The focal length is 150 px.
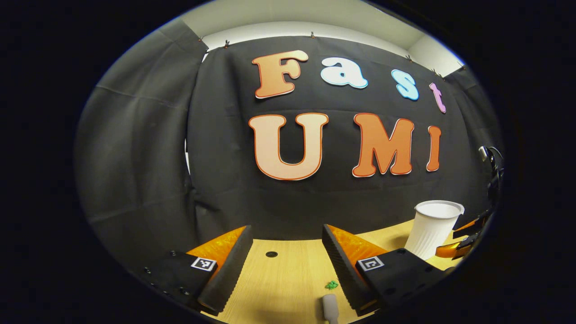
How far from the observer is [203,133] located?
0.535m

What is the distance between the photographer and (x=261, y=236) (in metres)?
0.621

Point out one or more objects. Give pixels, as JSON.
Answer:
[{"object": "broom handle", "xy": [330, 307]}]

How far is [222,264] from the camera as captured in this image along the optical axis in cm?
6.9

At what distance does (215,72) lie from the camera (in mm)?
587

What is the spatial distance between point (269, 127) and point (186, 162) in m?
0.394

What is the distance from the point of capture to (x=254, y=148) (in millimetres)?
587

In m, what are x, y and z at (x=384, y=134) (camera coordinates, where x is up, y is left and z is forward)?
(0.147, -0.420, 0.512)

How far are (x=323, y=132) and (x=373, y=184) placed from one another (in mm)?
338

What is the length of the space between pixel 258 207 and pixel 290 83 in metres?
0.665

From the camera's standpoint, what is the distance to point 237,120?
615 millimetres

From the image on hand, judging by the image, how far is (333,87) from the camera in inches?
22.65

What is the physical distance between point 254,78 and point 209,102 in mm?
270

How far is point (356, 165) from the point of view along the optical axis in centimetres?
54.3

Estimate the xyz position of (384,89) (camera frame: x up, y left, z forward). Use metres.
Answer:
(0.472, -0.542, 0.558)
